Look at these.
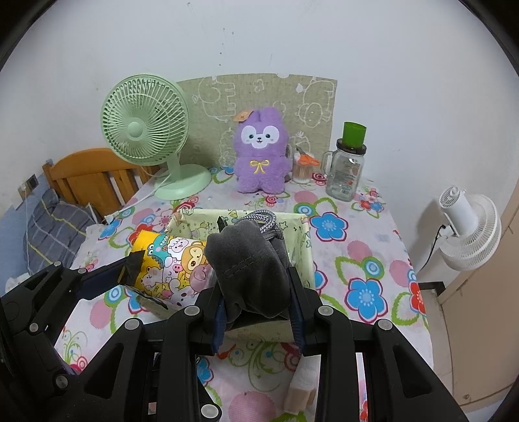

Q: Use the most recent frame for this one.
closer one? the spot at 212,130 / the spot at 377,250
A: The spot at 377,250.
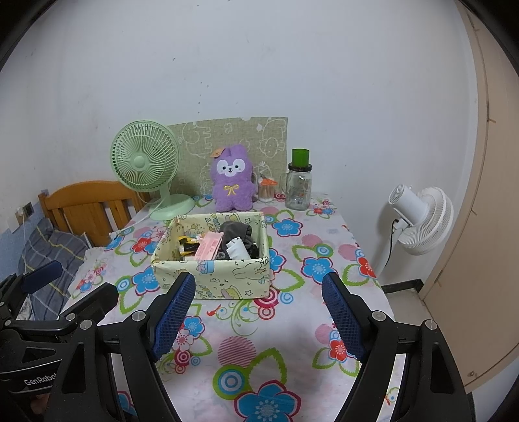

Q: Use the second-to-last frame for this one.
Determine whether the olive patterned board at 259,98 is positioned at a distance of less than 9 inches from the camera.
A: No.
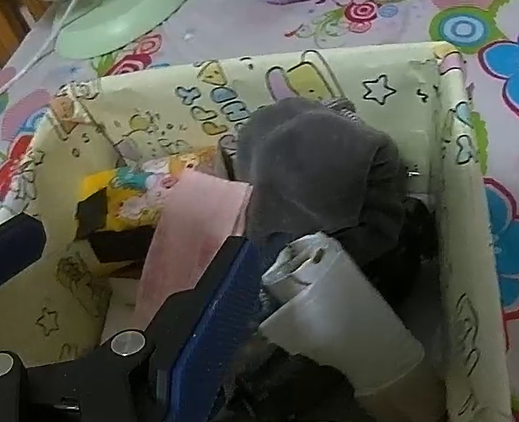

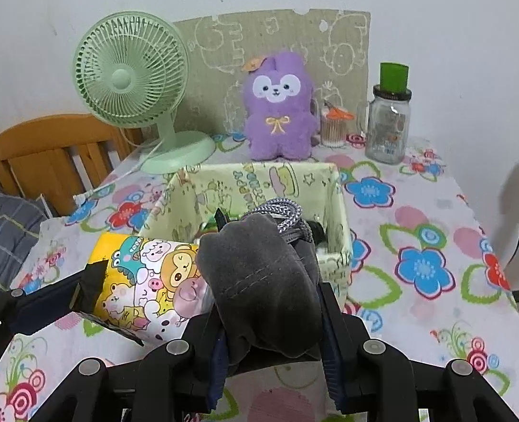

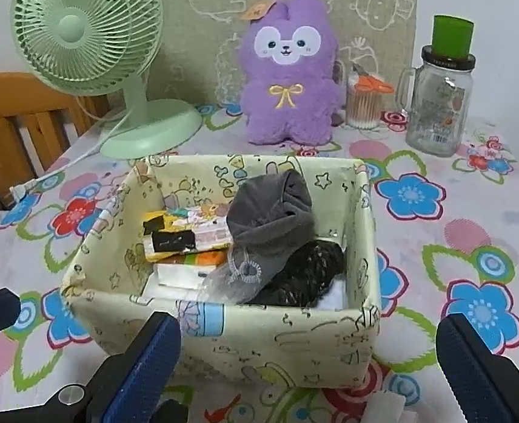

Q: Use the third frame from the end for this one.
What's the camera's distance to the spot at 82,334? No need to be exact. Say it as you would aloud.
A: Nine inches.
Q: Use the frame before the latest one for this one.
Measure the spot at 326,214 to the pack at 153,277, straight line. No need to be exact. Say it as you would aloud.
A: Ten inches.
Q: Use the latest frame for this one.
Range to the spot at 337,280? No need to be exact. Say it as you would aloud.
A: Eleven inches.
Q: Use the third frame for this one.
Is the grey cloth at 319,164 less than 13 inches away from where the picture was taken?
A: Yes.
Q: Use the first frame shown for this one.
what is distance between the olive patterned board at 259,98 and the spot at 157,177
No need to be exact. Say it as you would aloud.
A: Sixteen inches.
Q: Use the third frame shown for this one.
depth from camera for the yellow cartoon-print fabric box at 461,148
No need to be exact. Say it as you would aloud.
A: Six inches.
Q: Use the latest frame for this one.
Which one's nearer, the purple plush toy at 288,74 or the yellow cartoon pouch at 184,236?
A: The yellow cartoon pouch.
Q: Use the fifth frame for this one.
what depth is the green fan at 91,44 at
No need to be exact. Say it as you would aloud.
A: Fifteen inches.
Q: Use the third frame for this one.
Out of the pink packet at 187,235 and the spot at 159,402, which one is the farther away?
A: The pink packet at 187,235.
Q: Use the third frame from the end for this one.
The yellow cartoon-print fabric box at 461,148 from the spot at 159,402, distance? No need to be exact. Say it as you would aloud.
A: Five inches.
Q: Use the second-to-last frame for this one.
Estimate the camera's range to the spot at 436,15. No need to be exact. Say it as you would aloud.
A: Seventeen inches.
